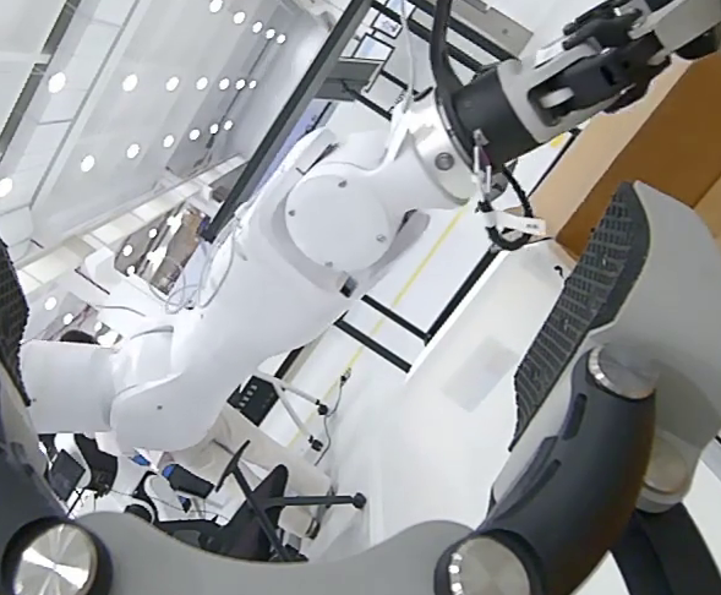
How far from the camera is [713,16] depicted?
0.283m

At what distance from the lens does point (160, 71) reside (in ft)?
16.402

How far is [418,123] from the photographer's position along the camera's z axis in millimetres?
355

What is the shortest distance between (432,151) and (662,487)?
0.294m

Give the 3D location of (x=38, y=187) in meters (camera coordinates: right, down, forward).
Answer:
(-2.729, -0.916, 4.798)

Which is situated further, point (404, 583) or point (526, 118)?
point (526, 118)

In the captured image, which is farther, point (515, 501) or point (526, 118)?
point (526, 118)

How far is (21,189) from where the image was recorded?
4660 millimetres

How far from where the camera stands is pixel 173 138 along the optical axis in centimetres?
545.1

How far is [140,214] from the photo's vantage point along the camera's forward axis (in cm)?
537.4

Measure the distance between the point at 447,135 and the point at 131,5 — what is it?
15.965ft

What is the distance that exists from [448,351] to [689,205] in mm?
214

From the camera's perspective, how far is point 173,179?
5604 millimetres

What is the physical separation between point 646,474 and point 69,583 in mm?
68

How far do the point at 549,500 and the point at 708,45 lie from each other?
12.76 inches

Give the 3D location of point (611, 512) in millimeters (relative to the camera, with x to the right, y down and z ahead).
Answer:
(27, 23, 71)

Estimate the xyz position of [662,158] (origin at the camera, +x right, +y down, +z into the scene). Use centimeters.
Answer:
(22.9, -10.5, 43.9)

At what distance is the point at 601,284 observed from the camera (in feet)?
0.295

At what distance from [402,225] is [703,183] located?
0.782 feet

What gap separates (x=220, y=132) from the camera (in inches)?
218.17
